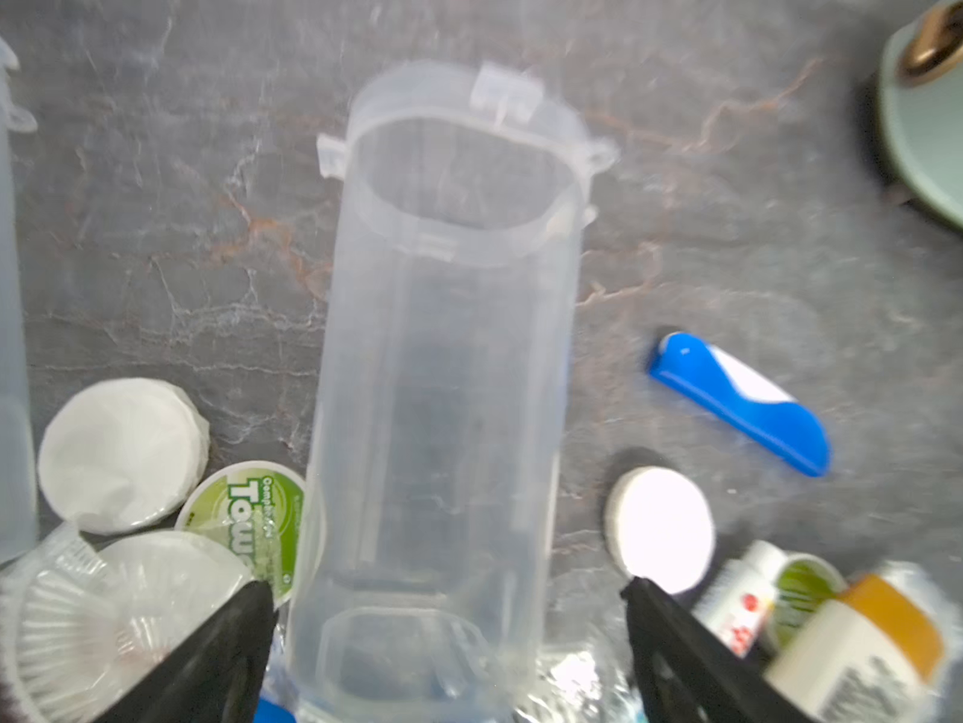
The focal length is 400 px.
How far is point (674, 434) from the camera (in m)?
0.186
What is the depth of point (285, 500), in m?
0.136
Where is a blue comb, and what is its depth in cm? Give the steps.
Pixel: (693, 368)
Edge pixels: (658, 344), (829, 454)
Size in pixels = sqrt((829 - 658)^2 + (454 - 344)^2) = 203 px
True size ≈ 10.0 cm
Distance = focal length * true size / size in pixels = 400 * 10.0 / 203 = 19.7 cm
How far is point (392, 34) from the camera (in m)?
0.196
